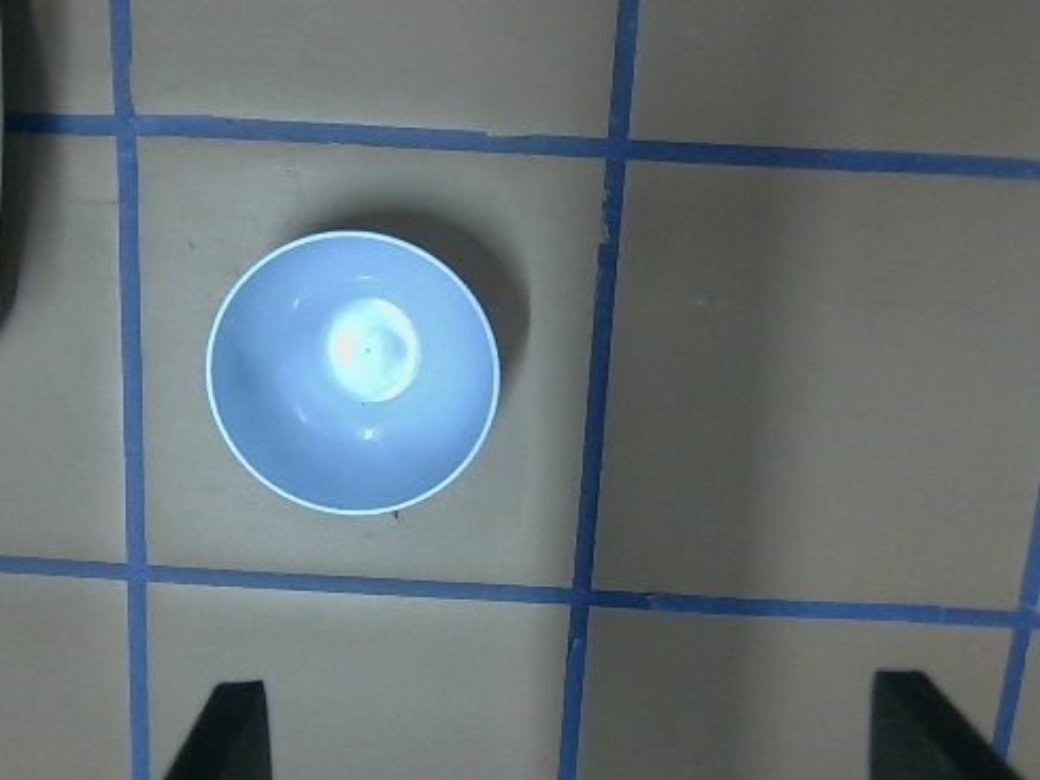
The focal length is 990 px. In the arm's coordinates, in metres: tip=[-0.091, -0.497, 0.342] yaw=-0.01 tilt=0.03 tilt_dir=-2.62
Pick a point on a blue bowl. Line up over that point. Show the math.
Blue bowl: at (349, 349)
Going straight down, the gripper lands at: (532, 371)
Offset right in the image ≈ -0.090 m
Offset up in the image ≈ 0.014 m
Image right, in the arm's axes = (cos(yaw), sin(yaw)) = (cos(-0.01), sin(-0.01)) = (1.000, -0.010)
Image up, in the arm's axes = (-sin(yaw), cos(yaw)) = (0.010, 1.000)
Move = offset right × image right + offset up × image up = -0.090 × (1.000, -0.010) + 0.014 × (0.010, 1.000) = (-0.090, 0.015) m
New position = tip + move = (-0.091, -0.497) + (-0.090, 0.015) = (-0.181, -0.482) m
Distance to move = √((-0.090)² + 0.015²) = 0.091 m
Already lined up (within 0.02 m)? 0.091 ≥ 0.02, so no
